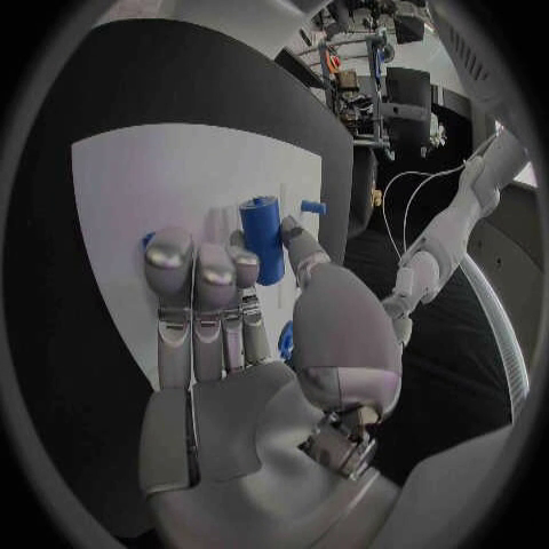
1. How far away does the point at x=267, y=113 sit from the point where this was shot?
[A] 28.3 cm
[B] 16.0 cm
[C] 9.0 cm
[B] 16.0 cm
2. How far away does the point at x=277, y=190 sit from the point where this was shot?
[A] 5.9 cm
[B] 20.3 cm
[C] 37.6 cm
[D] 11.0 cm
[B] 20.3 cm
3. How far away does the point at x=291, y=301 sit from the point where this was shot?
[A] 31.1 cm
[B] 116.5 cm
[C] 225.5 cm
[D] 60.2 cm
[A] 31.1 cm
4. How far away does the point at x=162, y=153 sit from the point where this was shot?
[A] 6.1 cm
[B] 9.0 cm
[B] 9.0 cm
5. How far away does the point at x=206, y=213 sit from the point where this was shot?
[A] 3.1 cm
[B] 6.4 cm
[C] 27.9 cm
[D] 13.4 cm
[D] 13.4 cm
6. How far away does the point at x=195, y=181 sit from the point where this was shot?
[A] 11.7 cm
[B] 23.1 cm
[A] 11.7 cm
